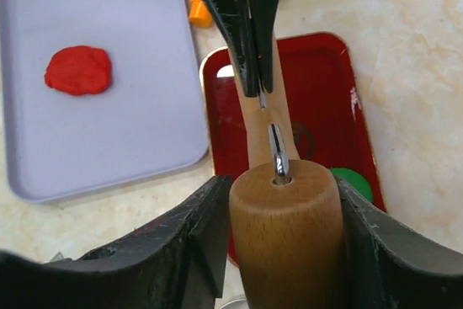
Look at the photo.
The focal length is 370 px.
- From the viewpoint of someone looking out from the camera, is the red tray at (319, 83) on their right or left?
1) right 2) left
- 1
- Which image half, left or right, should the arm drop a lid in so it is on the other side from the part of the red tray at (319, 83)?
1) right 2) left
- 2
